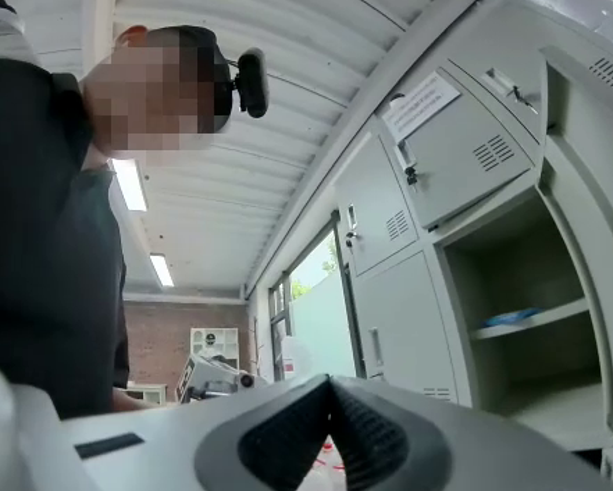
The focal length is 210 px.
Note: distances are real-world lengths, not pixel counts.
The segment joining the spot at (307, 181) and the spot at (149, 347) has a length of 4.65 m.
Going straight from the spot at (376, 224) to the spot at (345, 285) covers 1.39 m.
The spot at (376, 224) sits 0.64 m from the camera.
